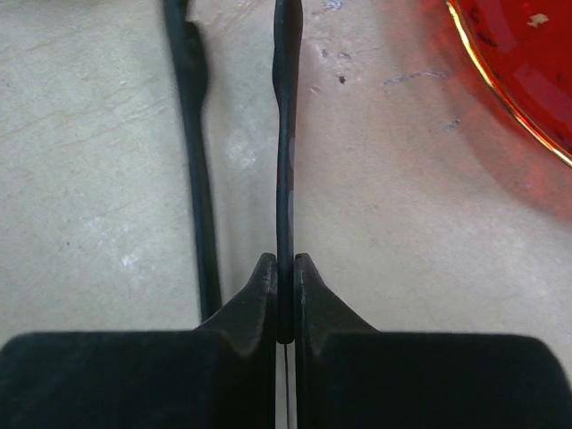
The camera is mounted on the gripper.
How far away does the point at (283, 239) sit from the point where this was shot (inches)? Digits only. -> 5.8
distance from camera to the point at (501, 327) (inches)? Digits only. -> 6.1
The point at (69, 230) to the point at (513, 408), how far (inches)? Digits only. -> 6.6
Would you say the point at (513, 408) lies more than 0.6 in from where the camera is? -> yep
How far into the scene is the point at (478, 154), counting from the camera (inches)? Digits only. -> 6.2
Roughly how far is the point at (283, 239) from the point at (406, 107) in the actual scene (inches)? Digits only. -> 2.9
